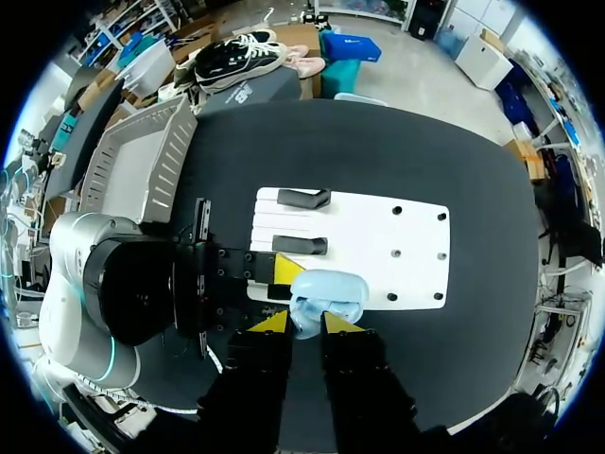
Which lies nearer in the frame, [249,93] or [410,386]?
[410,386]

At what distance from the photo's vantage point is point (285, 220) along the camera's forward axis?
27.2 cm

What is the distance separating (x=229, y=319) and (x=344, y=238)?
0.592 feet

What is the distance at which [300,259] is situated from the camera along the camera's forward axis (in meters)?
0.264

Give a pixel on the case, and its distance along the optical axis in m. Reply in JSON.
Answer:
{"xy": [329, 288], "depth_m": 0.111}

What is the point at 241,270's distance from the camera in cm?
13.3

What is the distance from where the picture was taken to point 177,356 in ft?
0.872

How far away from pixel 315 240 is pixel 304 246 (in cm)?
1.4

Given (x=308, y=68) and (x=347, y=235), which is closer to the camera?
(x=347, y=235)

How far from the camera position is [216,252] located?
0.436 feet

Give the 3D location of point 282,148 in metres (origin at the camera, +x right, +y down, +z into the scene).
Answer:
(-0.039, -0.143, 0.295)

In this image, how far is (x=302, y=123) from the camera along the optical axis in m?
0.299

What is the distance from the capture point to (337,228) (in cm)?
26.7

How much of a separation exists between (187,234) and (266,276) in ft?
0.766

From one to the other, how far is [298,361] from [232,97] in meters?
0.671

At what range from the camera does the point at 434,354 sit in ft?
0.798

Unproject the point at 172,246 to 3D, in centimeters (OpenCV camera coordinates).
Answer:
(-10.1, 0.7, 12.6)

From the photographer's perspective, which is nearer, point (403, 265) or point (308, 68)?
point (403, 265)
